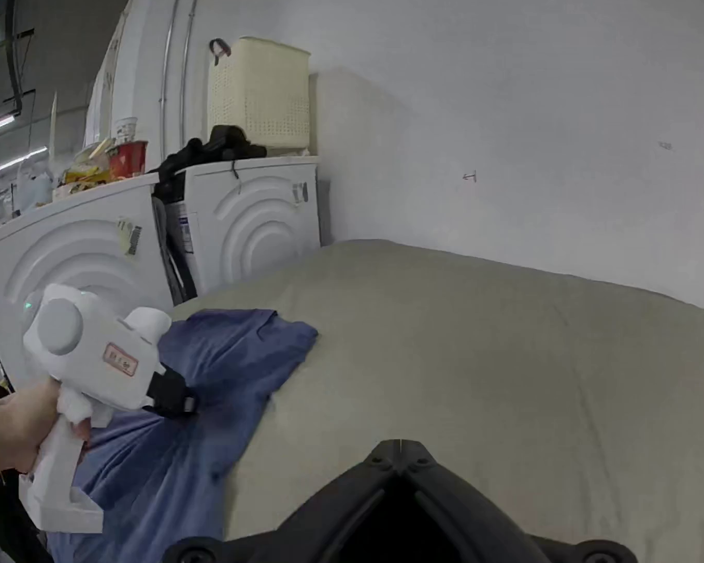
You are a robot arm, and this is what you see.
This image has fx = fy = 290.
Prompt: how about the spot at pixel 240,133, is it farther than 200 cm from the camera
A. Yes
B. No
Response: B. No

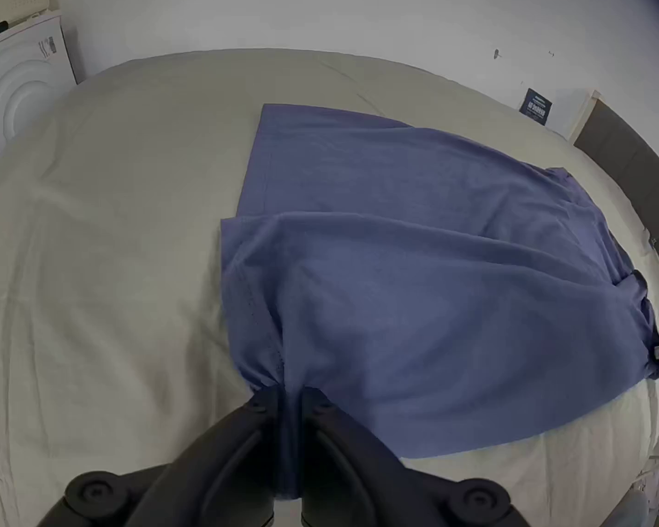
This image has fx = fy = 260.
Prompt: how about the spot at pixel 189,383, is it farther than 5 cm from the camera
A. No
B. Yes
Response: B. Yes

